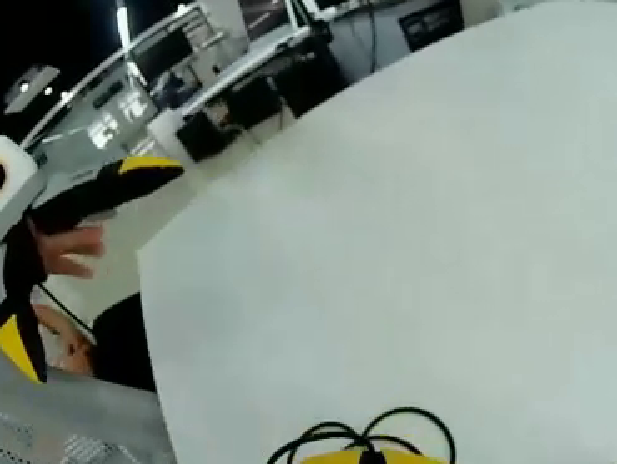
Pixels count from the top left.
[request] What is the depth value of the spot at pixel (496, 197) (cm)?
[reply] 21 centimeters
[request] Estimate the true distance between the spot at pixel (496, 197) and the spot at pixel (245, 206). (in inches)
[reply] 10 inches
